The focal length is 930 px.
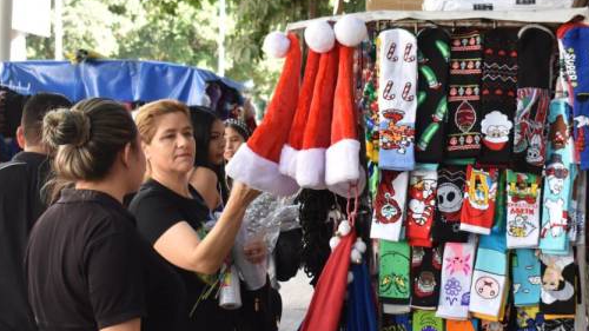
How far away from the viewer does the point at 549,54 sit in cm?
399

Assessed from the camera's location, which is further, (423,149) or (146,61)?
(146,61)

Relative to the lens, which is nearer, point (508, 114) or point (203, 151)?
point (508, 114)

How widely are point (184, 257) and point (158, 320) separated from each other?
17.9 inches

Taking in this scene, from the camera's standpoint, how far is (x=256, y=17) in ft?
39.2

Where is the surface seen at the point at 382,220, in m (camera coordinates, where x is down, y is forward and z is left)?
(0.24, 4.05, -0.38)

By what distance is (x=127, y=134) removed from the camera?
2.99 meters

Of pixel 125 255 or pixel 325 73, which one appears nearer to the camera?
pixel 125 255

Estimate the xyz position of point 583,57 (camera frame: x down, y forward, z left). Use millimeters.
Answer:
(-454, 3830, -1209)

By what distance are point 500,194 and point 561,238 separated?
33 cm

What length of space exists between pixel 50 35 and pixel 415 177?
32255mm

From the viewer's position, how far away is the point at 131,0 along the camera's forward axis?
35.9 m

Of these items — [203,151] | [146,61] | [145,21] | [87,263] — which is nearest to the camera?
[87,263]

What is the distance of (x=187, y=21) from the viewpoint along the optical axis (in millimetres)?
36931

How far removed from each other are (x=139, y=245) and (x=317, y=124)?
131cm

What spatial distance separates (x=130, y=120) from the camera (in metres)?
3.02

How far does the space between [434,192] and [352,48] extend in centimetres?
72

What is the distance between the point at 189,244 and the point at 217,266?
13cm

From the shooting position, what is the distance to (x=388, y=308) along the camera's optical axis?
13.5 ft

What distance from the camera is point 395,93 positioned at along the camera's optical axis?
4.01 m

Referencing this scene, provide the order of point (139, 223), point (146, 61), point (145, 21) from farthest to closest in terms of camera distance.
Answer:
point (145, 21)
point (146, 61)
point (139, 223)

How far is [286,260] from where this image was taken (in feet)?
14.5

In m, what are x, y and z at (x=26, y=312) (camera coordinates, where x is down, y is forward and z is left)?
(0.63, 4.04, 1.14)
